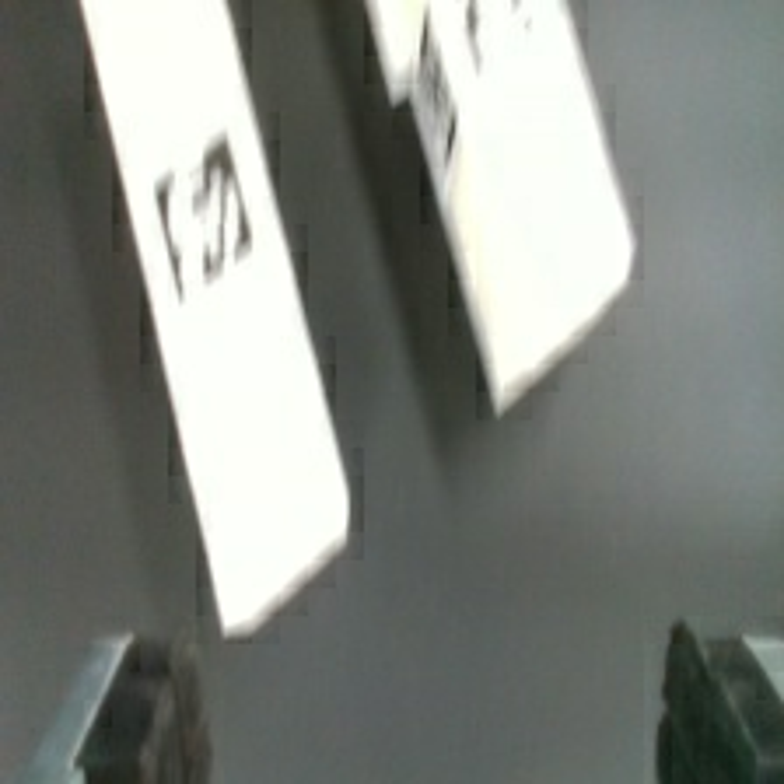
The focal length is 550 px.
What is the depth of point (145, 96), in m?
0.142
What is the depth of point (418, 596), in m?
0.161
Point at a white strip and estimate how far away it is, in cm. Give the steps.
Location: (257, 439)
Edges: (156, 318), (293, 287)
Apparent span = sqrt((293 - 156)^2 + (318 - 287)^2) = 140 px
Physical span: about 3.3 cm
Depth = focal length * physical span / apparent span = 550 * 3.3 / 140 = 13.0 cm
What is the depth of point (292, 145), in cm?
17.5
